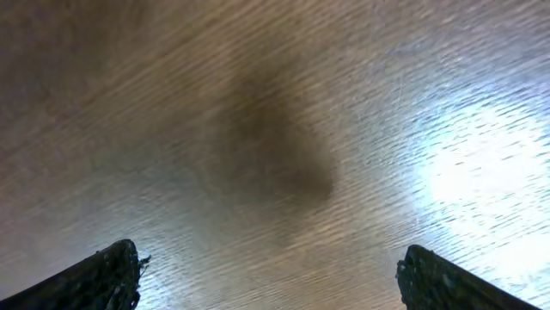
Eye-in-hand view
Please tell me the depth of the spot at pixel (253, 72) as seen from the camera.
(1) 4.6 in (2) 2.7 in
1
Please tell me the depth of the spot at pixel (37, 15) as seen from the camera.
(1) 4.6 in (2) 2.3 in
1
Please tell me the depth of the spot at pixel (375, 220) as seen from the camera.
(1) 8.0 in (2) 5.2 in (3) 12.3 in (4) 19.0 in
2
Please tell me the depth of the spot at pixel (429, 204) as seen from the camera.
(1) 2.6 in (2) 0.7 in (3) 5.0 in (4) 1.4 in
3
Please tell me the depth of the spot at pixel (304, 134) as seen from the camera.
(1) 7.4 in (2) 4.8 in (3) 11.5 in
2
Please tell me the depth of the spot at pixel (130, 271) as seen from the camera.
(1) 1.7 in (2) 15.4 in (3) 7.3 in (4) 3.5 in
4
